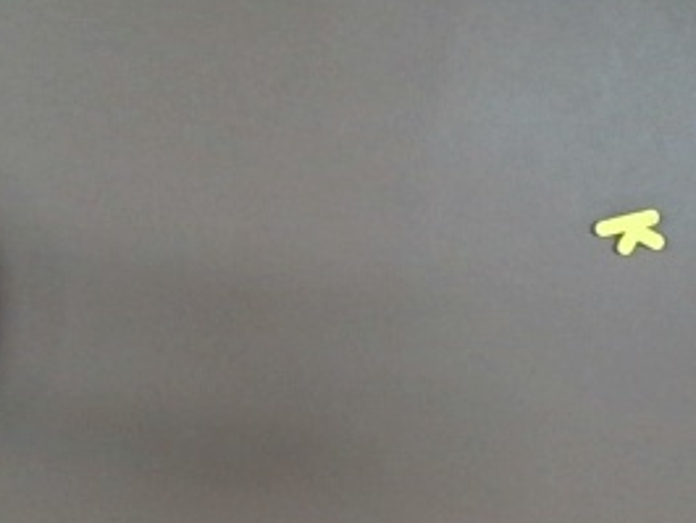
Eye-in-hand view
(1) Camera-to-pixel (366, 371) range?
Solution: 56.6 cm
(2) How far into the scene is pixel (237, 137), counting from the camera?
Solution: 56.4 cm
(3) What's the depth to pixel (206, 253)?
Solution: 57.0 cm
(4) Is pixel (626, 392) less than 100 cm from the camera?
Solution: yes
(5) Camera distance of pixel (489, 206)?
Solution: 55.4 cm
(6) How far is pixel (108, 508) from where the picture was taken?
Solution: 58.5 cm
(7) How far are pixel (489, 206) and pixel (282, 374) from each other?
Solution: 14.7 cm
(8) Estimate the camera's range to pixel (282, 374).
Solution: 57.1 cm
